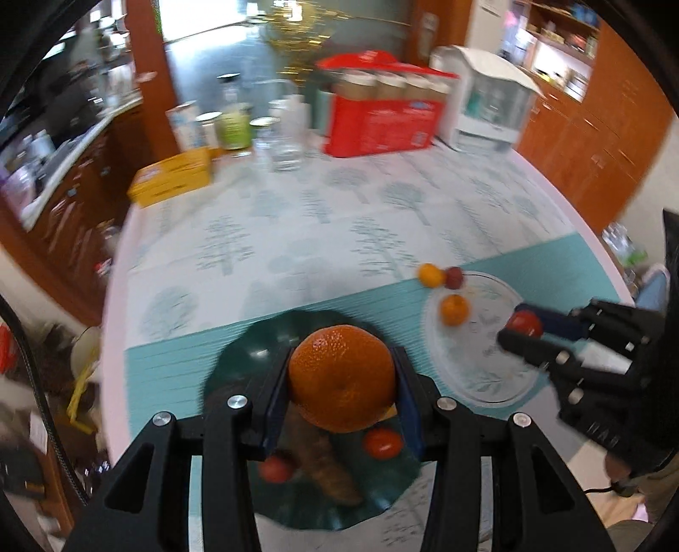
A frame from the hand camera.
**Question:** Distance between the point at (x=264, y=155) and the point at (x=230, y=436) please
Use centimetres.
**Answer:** 58.1 centimetres

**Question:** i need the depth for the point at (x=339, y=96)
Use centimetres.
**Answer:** The depth is 37.9 centimetres.

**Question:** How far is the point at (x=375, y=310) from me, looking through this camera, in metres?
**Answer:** 0.327 metres, roughly.

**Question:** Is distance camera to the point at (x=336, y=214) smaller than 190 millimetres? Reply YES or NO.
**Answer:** NO.

